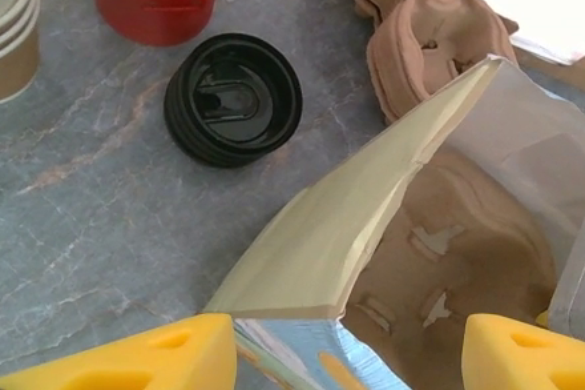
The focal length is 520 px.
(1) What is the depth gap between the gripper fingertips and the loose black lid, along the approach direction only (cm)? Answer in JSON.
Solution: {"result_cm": 28.3}
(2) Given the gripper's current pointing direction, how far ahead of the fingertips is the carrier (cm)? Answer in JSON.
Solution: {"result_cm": 13.7}
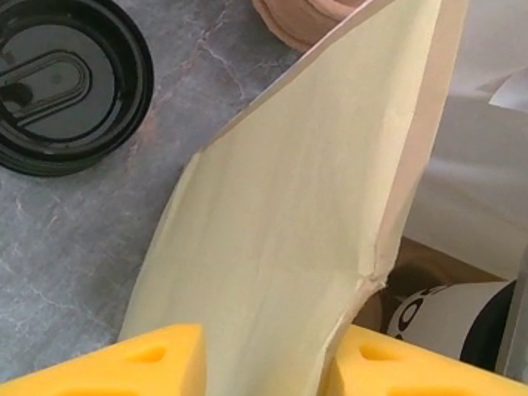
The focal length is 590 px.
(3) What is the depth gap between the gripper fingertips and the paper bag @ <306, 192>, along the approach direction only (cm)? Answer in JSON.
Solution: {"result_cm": 2.1}
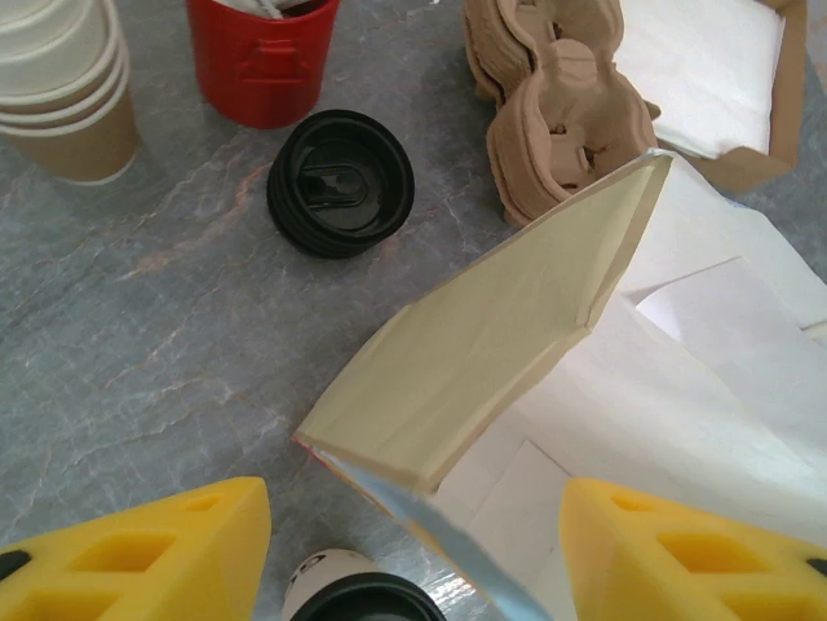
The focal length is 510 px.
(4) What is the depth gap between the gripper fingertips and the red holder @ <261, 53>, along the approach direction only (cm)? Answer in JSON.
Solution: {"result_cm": 25.4}
